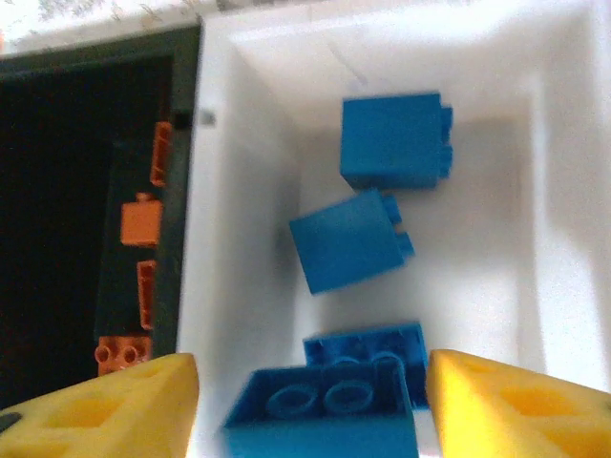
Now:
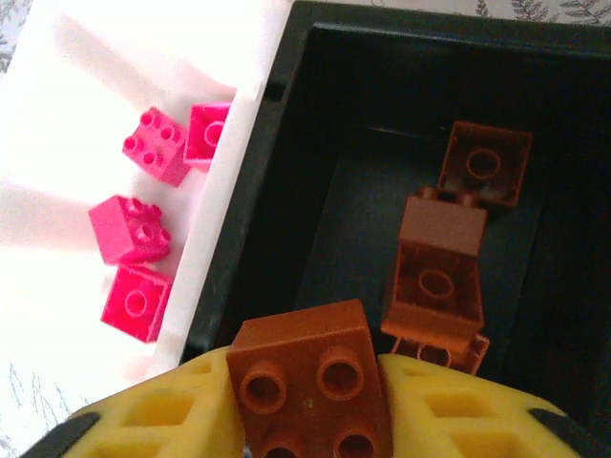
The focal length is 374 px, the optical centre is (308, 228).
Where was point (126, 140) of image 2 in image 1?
out of view
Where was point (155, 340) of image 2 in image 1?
out of view
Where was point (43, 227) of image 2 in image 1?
out of view
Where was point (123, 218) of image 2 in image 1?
out of view
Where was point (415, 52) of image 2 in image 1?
[50, 83]
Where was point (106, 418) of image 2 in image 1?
on the gripper
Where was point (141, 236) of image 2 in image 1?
out of view
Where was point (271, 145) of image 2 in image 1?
out of view
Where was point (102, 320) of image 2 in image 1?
out of view
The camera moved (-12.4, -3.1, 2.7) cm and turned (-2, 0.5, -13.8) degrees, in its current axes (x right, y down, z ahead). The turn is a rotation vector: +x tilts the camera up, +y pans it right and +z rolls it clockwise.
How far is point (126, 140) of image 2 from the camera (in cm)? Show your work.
Match in image 1: out of view, so can't triangulate
Depth by eye ≈ 20.2 cm
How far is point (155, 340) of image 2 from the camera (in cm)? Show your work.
Match in image 1: out of view, so can't triangulate
Depth by eye ≈ 18.4 cm
